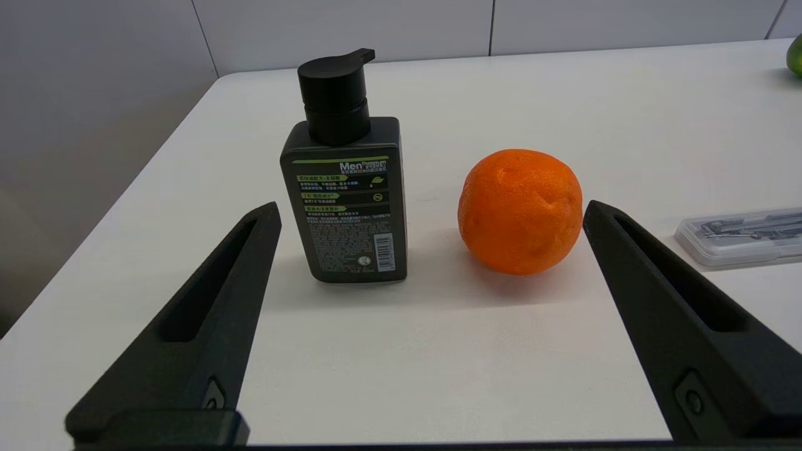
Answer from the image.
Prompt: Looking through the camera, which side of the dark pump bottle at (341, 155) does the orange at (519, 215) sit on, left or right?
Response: right

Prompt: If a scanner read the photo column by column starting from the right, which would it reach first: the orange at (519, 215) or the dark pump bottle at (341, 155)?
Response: the orange

